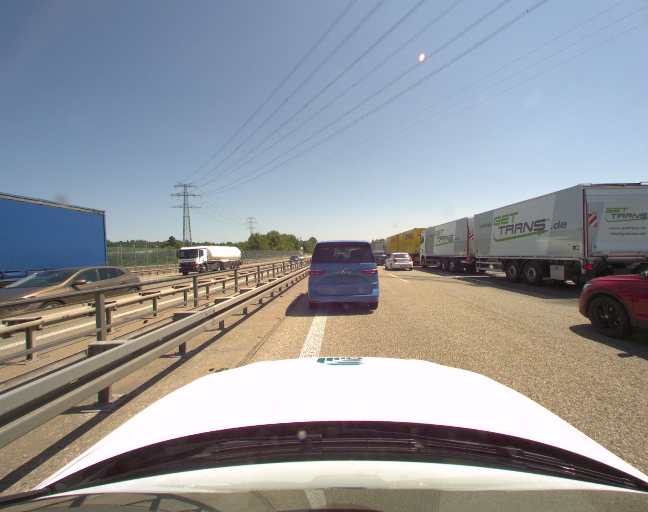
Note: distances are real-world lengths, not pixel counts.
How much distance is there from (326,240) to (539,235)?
30.1ft

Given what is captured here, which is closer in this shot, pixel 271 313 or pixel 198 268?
pixel 271 313

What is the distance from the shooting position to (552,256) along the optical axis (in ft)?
33.3

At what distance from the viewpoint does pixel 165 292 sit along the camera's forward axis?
23.6 feet

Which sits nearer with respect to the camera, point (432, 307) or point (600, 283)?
point (600, 283)

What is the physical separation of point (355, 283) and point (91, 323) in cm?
673

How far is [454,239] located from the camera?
750 inches

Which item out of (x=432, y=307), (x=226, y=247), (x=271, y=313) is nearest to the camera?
(x=271, y=313)

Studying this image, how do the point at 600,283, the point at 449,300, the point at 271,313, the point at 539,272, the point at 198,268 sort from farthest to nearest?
1. the point at 198,268
2. the point at 539,272
3. the point at 449,300
4. the point at 271,313
5. the point at 600,283

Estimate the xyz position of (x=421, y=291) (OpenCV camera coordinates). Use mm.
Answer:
(3712, 1331, 10395)

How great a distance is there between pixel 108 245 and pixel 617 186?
66.8 feet

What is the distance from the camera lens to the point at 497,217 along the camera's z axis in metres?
13.7

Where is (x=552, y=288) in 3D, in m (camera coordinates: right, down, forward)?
(8.86, 1.24, 10.46)

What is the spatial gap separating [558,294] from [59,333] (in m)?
13.9

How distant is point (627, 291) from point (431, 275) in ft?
43.8

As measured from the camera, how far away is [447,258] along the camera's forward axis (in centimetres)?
2070

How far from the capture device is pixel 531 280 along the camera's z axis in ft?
37.9

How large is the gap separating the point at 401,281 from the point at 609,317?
31.7 ft

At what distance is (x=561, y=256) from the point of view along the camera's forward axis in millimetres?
9586

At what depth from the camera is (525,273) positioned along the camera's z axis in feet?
38.7

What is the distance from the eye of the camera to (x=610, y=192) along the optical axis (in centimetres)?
877

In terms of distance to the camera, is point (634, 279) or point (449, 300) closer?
point (634, 279)

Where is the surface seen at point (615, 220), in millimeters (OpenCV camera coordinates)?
(9657, -1149, 8806)
